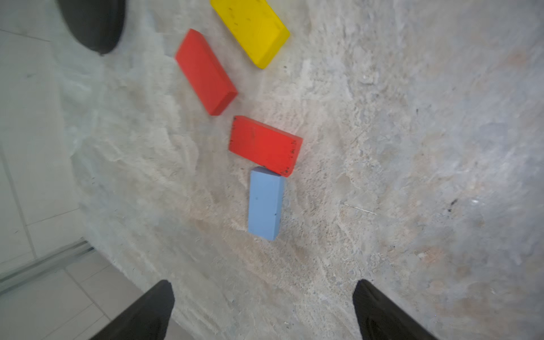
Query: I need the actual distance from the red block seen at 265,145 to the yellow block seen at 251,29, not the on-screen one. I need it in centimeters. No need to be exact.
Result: 8 centimeters.
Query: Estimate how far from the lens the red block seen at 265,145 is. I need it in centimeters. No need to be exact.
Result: 15 centimeters.
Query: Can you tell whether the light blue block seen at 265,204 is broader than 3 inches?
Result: No.
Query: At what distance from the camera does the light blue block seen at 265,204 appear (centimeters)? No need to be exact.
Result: 17 centimeters.
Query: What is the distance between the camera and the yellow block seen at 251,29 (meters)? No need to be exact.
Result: 0.13 meters.
